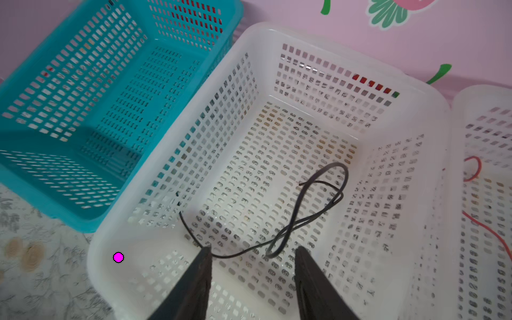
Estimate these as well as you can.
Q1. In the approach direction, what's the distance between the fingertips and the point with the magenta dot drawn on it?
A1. 5.8 centimetres

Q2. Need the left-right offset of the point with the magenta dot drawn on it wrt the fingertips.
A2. left 13.4 centimetres

